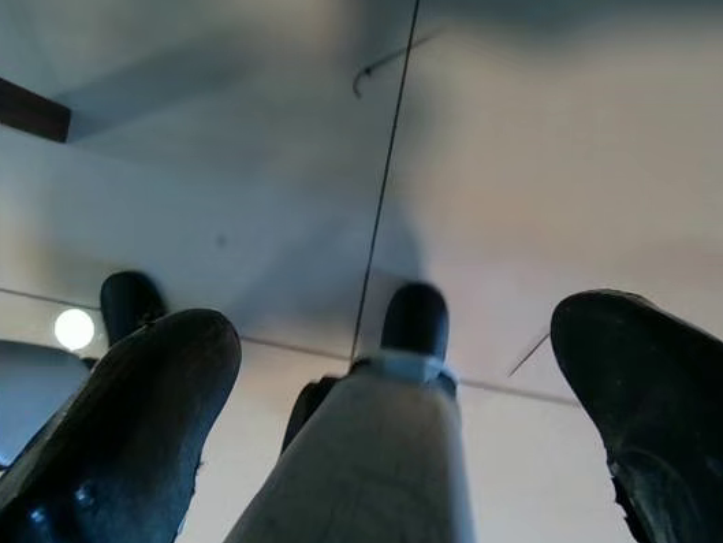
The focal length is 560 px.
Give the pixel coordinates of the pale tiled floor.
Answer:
[530,157]

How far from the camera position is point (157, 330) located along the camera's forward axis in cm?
8.9

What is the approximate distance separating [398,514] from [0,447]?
0.31 meters

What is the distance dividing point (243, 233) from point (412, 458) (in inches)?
20.63

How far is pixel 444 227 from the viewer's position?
0.62m

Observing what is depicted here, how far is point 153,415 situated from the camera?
0.07m

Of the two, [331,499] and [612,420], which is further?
[331,499]

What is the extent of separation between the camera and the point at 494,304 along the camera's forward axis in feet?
2.04

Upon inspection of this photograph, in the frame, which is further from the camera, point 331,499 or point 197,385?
point 331,499

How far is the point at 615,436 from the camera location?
8.5 centimetres

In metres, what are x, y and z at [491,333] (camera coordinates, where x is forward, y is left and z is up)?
(0.622, -0.145, -0.068)

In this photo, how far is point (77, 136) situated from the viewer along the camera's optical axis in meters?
0.69

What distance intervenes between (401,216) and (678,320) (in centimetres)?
55.0

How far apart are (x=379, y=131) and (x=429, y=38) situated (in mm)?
117

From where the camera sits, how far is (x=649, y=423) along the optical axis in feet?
0.25

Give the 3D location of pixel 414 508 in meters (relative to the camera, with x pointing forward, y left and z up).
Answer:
(0.136, -0.013, -0.058)

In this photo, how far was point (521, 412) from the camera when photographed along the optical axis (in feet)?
2.03

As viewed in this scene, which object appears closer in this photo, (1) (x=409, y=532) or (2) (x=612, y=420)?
(2) (x=612, y=420)
